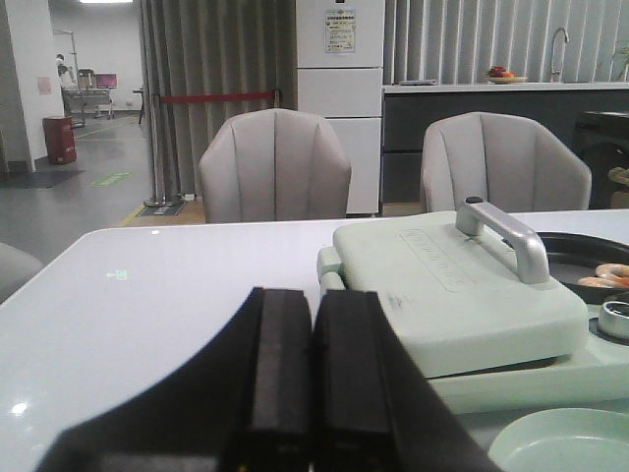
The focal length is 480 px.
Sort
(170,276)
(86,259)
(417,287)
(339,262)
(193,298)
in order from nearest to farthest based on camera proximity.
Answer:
(417,287), (339,262), (193,298), (170,276), (86,259)

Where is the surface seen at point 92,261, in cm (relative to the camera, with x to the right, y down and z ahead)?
(-35.0, 7.4, 76.3)

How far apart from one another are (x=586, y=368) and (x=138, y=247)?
2.229ft

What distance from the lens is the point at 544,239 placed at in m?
0.606

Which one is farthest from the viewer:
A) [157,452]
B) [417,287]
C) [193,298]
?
[193,298]

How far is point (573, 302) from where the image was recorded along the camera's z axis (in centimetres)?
37.6

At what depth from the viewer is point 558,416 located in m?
0.374

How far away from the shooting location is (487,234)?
50.6 cm

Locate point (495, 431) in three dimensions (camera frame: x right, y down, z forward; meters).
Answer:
(0.143, 0.172, 0.386)

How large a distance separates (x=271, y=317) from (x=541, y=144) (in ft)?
4.806

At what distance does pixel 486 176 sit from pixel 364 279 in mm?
1111

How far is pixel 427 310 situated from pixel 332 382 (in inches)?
12.58

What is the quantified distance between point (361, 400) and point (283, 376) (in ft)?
0.050

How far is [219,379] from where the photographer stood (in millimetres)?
78

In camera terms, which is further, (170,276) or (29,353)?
(170,276)

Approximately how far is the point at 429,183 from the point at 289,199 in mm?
517

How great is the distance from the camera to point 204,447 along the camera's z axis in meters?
0.062

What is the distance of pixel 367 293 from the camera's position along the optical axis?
11.3 centimetres

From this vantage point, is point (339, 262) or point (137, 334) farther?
point (137, 334)

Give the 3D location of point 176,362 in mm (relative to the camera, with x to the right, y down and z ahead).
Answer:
(-140, 149, 487)

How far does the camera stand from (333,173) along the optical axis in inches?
60.76

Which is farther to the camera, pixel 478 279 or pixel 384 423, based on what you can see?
pixel 478 279

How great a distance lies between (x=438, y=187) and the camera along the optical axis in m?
1.336
